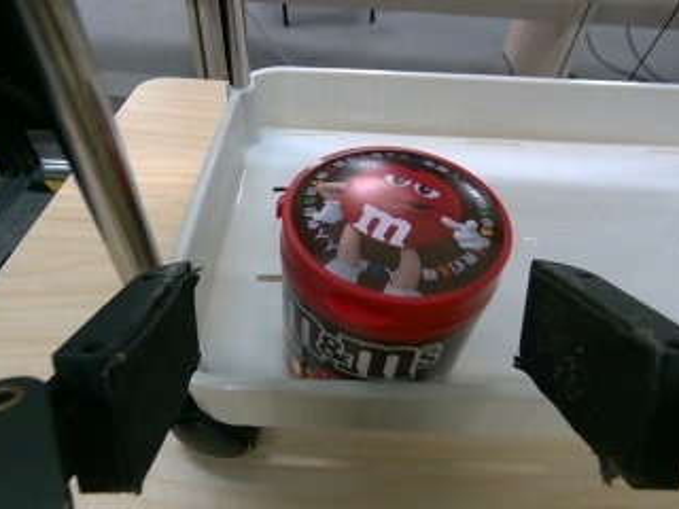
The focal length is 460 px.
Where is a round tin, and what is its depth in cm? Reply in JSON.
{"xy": [397, 230], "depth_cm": 12.2}
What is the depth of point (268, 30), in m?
2.052
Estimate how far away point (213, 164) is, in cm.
20.8
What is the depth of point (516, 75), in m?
1.808
